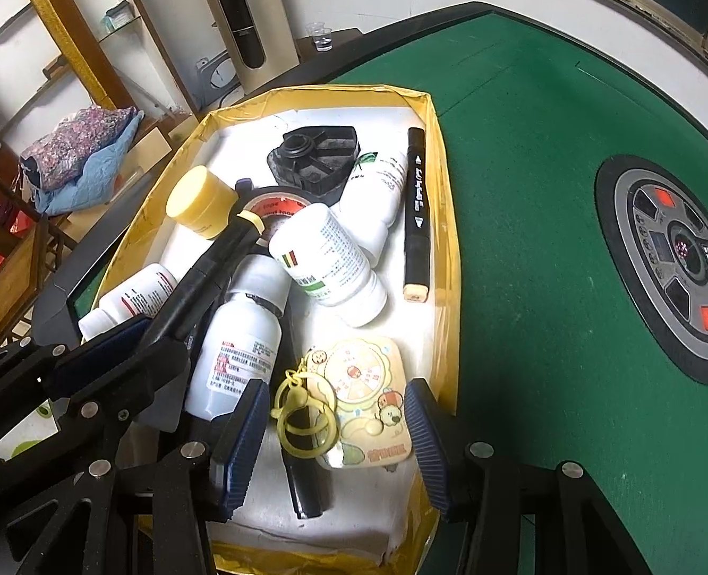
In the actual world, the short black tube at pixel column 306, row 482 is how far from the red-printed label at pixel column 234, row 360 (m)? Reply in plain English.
The straight-line distance between the short black tube at pixel column 306, row 482 and the red-printed label at pixel column 234, row 360 is 0.063 metres.
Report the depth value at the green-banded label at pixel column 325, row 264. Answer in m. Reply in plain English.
The distance from the camera to the green-banded label at pixel column 325, row 264 is 0.135 metres.
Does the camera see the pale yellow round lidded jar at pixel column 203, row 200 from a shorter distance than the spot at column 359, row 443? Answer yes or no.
No
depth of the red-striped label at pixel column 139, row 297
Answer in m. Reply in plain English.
Looking through the camera, the red-striped label at pixel column 139, row 297 is about 0.140 metres away.
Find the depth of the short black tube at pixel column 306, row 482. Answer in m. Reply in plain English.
The z-distance from the camera to the short black tube at pixel column 306, row 482 is 0.124 metres.
